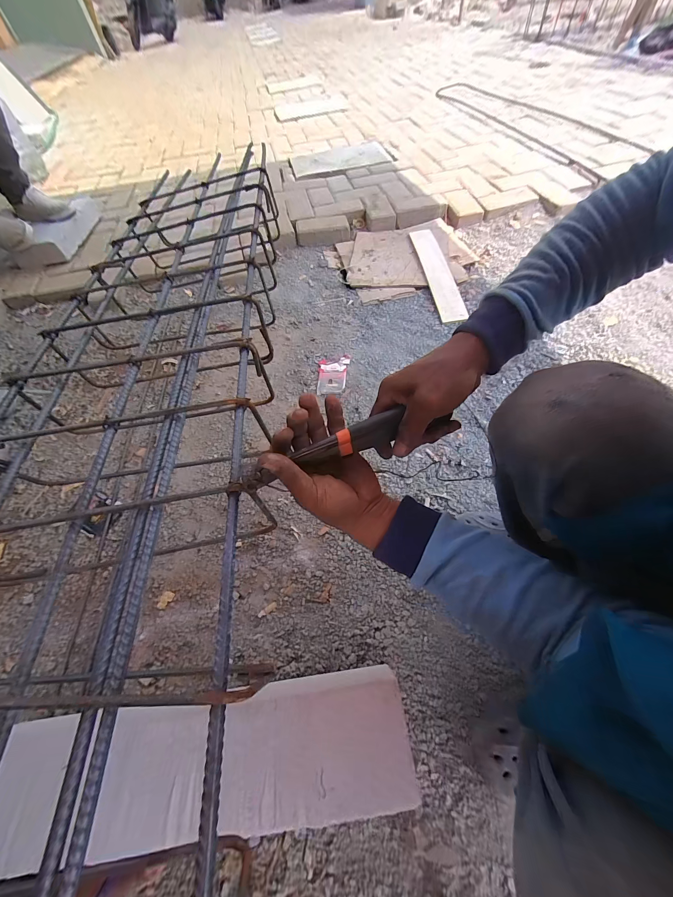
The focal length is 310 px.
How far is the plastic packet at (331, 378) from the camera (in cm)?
85.6
